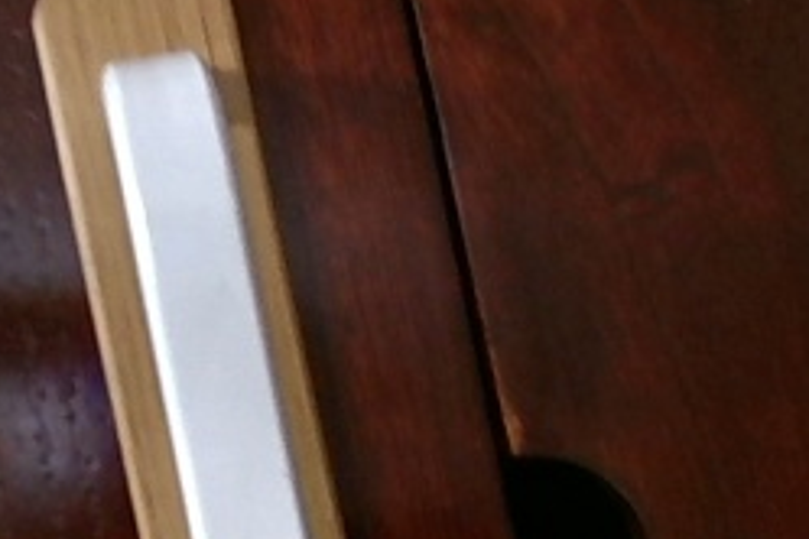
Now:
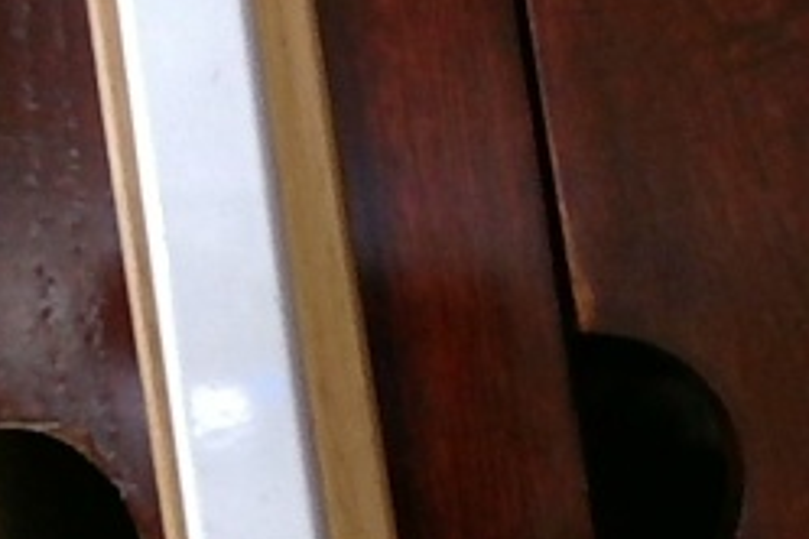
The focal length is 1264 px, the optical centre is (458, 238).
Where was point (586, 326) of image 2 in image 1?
[516, 451]
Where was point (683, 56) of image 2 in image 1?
[583, 214]
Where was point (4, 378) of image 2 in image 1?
out of view
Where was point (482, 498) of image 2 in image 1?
out of view
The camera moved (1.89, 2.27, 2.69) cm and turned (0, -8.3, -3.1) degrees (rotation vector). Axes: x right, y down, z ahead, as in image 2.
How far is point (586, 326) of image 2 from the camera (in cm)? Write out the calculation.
In image 1: (516, 451)
Lens distortion: small
With the camera's turn undone = (516, 451) rotated by (0, 8.3, 3.1) degrees = (690, 462)
Disparity in y = 462 - 326 = 136 px
Pixels from centre = 462 - 238 = 224 px
Depth = (focal length · move down - pixels from centre · move ahead) / disparity = (1264 · 2.27 - 224 · 2.69) / 136 = (2869.28 - 602.56) / 136 = 2266.72 / 136 = 16.7 cm
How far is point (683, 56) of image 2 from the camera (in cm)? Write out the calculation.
In image 1: (583, 214)
Lens distortion: small
With the camera's turn undone = (583, 214) rotated by (0, 8.3, 3.1) degrees = (773, 225)
Disparity in y = 225 - 56 = 169 px
Pixels from centre = 225 - 238 = -13 px
Depth = (focal length · move down - pixels from centre · move ahead) / disparity = (1264 · 2.27 - (-13) · 2.69) / 169 = (2869.28 - (-34.97)) / 169 = 2904.25 / 169 = 17.2 cm
